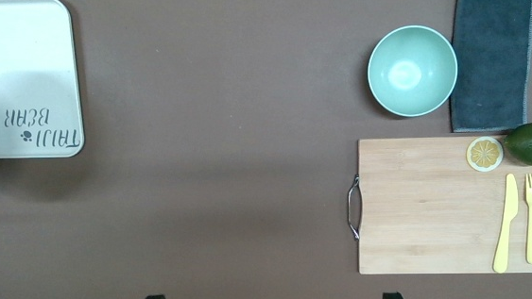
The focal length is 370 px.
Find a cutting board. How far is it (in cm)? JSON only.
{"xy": [433, 209], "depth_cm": 61.9}
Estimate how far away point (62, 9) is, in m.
0.600
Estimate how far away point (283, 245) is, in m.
0.648
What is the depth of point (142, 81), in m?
0.616
